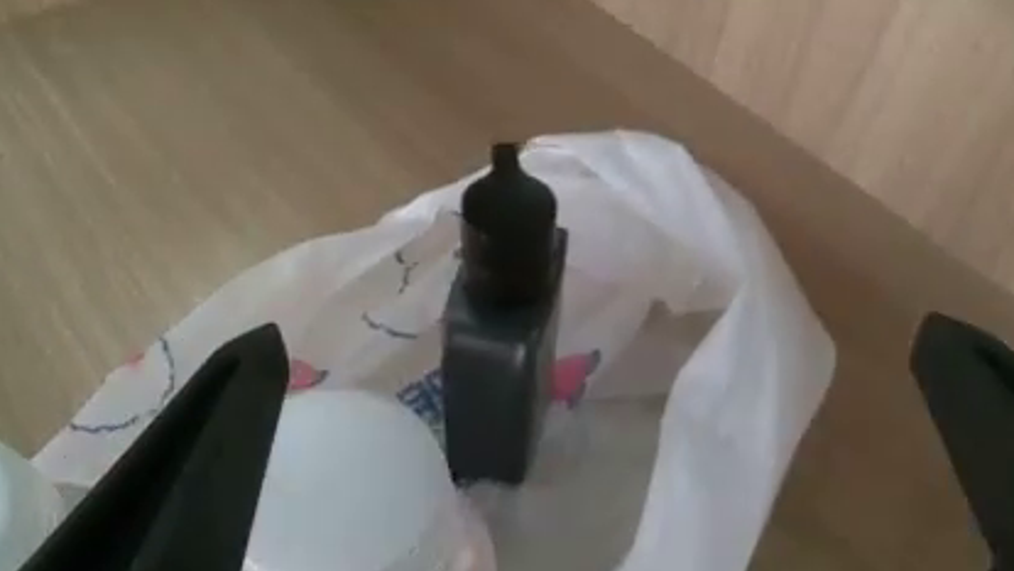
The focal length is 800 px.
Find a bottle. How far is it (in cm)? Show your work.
Pixel: (500, 312)
Endpoints: (447, 308), (557, 320)
Size in pixels = √((557 - 447)² + (320 - 308)²) = 111 px
True size ≈ 3.9 cm
Distance from the camera = focal length × true size / size in pixels = 800 × 3.9 / 111 = 28.1 cm
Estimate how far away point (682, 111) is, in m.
0.493
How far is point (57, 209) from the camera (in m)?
0.425
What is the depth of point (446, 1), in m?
0.557
